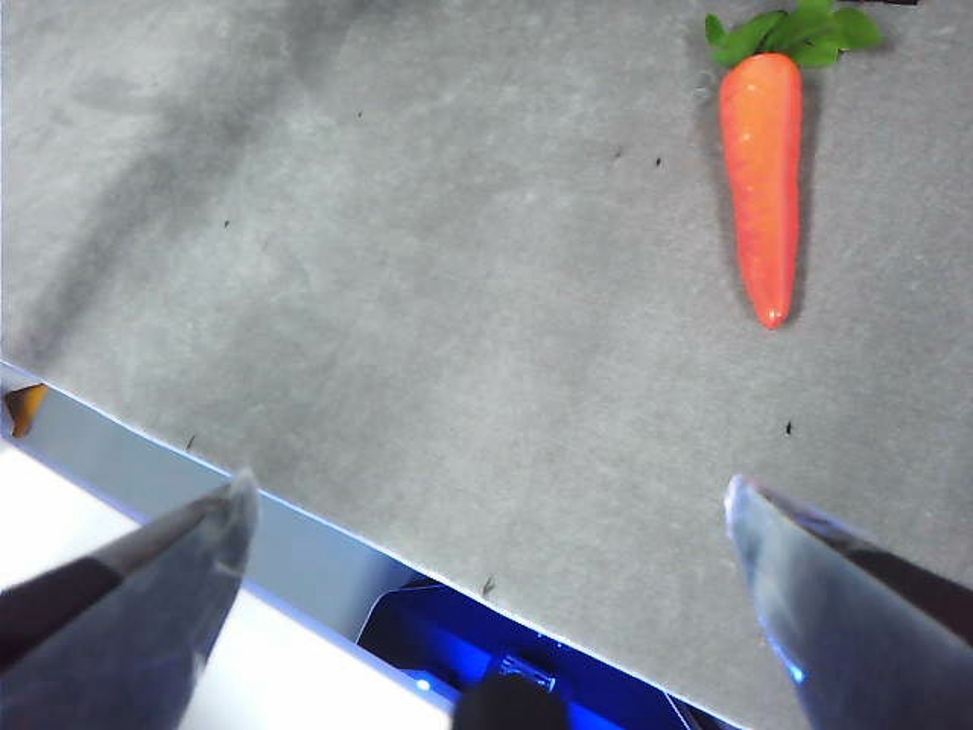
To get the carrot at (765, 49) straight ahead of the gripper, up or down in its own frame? Up
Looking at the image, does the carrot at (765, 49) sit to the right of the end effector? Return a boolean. True
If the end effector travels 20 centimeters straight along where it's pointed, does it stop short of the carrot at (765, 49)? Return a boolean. True
